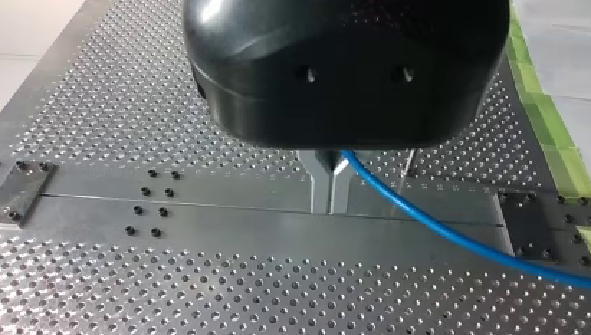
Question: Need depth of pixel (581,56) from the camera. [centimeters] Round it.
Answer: Roughly 79 centimeters

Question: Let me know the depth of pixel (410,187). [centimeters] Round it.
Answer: Roughly 57 centimeters

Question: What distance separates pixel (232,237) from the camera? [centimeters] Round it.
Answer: Roughly 51 centimeters

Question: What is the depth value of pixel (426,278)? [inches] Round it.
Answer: Roughly 19 inches

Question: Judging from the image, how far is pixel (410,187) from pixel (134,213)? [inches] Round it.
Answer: Roughly 14 inches

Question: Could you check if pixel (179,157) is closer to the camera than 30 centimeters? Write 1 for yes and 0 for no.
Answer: 0

